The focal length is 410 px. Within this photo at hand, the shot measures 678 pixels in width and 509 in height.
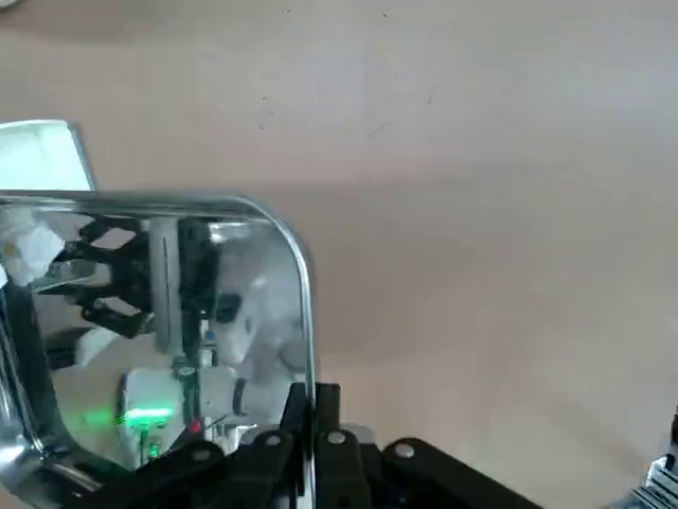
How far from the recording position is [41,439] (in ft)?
0.924

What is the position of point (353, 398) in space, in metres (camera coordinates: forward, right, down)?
(0.541, 0.017, 0.187)

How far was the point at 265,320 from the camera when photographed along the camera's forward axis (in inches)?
7.83

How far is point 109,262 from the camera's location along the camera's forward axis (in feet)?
0.713

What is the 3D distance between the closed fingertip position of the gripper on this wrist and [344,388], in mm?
393

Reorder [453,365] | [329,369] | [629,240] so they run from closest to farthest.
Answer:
[329,369] → [453,365] → [629,240]

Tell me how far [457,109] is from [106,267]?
41.7 centimetres

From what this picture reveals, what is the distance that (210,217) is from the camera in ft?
0.589

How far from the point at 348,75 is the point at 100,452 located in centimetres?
38.8

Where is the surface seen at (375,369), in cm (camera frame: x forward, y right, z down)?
(54.2, 4.6, 15.0)

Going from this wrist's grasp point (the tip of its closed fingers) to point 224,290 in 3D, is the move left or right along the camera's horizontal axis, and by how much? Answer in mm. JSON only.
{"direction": "left", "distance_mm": 49}

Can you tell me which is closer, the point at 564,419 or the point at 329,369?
the point at 329,369

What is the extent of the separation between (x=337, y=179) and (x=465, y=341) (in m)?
0.315

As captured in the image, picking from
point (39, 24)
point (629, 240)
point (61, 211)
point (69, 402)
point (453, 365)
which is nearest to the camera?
point (61, 211)

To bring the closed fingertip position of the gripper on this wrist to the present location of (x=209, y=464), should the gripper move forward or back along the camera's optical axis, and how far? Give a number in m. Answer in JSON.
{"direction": "back", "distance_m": 0.056}

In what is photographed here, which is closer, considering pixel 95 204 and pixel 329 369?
pixel 95 204

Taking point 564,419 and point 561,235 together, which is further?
point 564,419

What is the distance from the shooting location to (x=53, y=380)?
0.866 ft

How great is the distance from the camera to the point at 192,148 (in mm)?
386

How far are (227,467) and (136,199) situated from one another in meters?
0.122

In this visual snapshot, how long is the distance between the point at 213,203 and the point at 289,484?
104 millimetres

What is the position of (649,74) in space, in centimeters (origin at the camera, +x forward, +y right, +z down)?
(59.8, 45.4, -26.6)

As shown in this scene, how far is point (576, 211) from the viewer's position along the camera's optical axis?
24.21 inches

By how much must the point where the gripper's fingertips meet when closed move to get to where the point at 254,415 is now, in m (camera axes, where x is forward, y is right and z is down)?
(0.065, -0.038, 0.031)

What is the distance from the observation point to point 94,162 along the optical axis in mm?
358

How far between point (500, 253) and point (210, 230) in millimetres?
482

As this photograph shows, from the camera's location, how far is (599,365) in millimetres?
747
